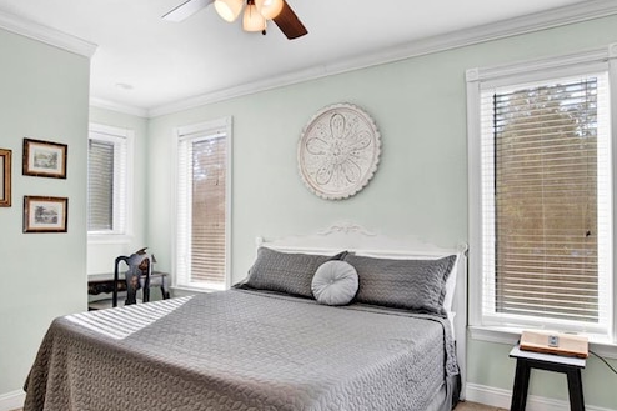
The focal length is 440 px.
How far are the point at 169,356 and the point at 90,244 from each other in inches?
127

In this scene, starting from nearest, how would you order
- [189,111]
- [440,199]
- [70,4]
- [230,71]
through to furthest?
[70,4] < [440,199] < [230,71] < [189,111]

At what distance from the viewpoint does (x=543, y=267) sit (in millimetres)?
2986

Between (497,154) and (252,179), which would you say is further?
(252,179)

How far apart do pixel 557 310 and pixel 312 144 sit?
2248 mm

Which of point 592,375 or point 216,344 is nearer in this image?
point 216,344

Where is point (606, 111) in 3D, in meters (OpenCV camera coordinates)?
(1.84, -0.58, 2.82)

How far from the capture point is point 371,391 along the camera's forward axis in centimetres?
176

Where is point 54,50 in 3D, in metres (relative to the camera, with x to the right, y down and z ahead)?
(-1.90, -1.16, 3.22)

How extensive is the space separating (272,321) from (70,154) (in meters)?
2.13

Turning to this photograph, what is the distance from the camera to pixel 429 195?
3.36 metres

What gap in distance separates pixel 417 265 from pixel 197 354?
1.70 metres

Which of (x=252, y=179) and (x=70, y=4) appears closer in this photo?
(x=70, y=4)

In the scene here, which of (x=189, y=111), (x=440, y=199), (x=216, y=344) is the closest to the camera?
(x=216, y=344)

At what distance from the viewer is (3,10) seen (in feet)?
9.35

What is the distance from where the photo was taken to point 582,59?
2.87 m

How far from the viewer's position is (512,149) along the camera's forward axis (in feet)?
10.2

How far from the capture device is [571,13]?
2.90 m

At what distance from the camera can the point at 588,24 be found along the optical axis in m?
2.89

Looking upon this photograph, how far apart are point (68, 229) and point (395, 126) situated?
2678 mm

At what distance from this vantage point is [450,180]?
328 cm

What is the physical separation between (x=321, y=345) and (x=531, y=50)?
7.98ft

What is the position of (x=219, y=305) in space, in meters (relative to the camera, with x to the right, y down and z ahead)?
(-0.62, 0.69, 2.96)
